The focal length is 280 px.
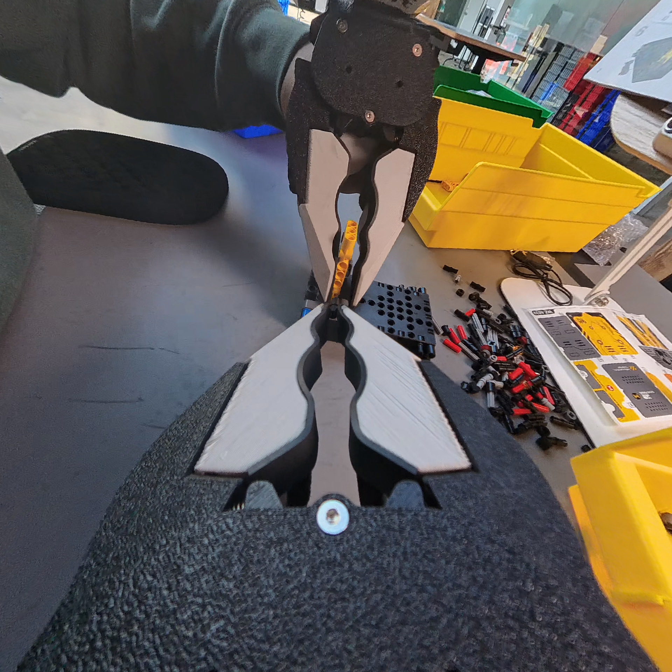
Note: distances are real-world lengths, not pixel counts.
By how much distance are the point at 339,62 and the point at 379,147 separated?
50mm

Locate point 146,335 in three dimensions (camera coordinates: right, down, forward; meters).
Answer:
(-0.130, 0.000, 0.193)

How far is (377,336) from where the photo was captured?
10.9 cm

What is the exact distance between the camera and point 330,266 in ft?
0.600

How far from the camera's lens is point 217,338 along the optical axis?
0.667 ft

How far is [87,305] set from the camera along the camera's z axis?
19.7 centimetres

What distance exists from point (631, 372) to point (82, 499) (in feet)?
1.362

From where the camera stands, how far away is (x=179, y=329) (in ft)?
0.660

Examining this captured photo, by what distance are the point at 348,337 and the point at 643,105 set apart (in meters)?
0.311

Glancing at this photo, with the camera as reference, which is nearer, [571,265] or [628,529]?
[628,529]

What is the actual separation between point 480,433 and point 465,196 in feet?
0.931

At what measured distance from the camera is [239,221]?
293 mm

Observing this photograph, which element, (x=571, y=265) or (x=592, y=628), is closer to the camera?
(x=592, y=628)

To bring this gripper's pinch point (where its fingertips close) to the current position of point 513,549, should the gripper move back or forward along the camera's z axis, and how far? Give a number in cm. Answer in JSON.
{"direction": "back", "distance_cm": 10.2}

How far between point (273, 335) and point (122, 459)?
11.4cm

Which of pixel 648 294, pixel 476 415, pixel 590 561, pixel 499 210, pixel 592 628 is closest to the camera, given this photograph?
pixel 592 628

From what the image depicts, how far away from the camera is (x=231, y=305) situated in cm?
22.4

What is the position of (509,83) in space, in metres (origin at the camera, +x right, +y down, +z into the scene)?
(2.724, -3.959, 4.420)

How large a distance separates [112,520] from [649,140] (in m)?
0.368

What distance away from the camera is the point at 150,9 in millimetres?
213

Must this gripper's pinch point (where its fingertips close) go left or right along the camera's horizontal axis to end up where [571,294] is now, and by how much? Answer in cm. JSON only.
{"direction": "right", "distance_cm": 26.5}

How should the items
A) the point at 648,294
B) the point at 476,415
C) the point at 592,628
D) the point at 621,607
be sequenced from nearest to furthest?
1. the point at 592,628
2. the point at 476,415
3. the point at 621,607
4. the point at 648,294

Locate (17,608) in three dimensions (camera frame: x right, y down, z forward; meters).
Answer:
(-0.125, 0.107, 0.111)

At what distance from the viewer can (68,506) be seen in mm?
132

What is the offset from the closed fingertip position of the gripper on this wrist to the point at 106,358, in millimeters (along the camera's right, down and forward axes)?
(-145, 29, 25)

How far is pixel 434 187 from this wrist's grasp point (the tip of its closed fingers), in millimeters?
406

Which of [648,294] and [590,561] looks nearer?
[590,561]
